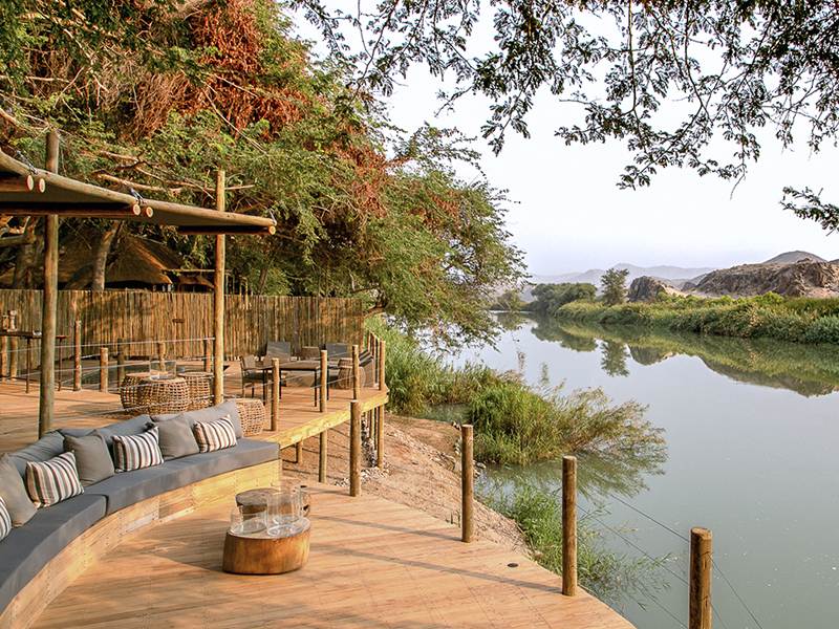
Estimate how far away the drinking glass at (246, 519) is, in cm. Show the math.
Edge pixels: (230, 520), (266, 520)
Actual size ~ 22.8 cm
Size in the image = 266 - 230 = 36 px
Focal length ~ 590 px
Distance from the camera = focal length * actual size / size in the image = 590 * 22.8 / 36 = 373.7 cm
